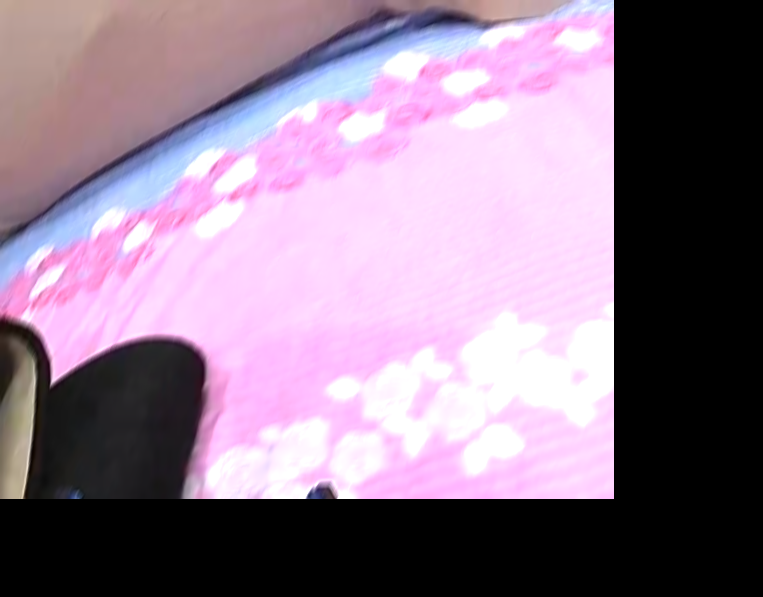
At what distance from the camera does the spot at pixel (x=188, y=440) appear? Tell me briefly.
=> The camera is 20.4 centimetres from the spot at pixel (x=188, y=440).
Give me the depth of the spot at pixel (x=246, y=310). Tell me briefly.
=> I'd estimate 27.5 centimetres.
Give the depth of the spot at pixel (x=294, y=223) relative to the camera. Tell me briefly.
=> Maybe 32.8 centimetres.
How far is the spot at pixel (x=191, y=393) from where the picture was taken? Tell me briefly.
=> Maybe 21.5 centimetres.
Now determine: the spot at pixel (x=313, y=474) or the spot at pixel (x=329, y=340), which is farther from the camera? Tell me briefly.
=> That's the spot at pixel (x=329, y=340).
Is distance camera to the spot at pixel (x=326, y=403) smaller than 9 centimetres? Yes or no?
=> no
